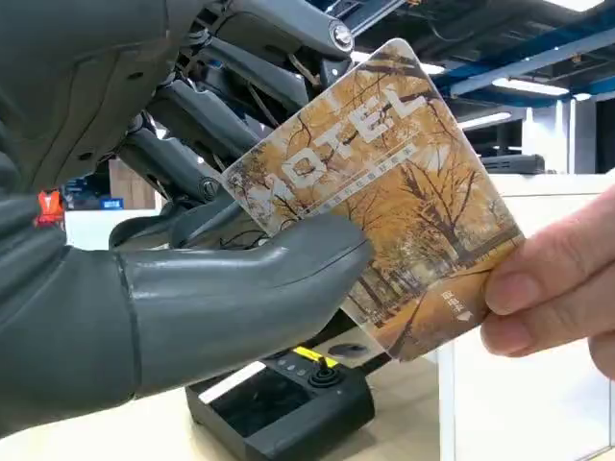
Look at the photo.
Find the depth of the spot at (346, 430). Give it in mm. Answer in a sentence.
The spot at (346, 430) lies at roughly 361 mm from the camera.
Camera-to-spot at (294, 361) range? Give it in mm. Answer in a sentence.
The spot at (294, 361) sits 425 mm from the camera.
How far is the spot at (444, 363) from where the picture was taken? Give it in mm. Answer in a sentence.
Looking through the camera, the spot at (444, 363) is about 287 mm away.
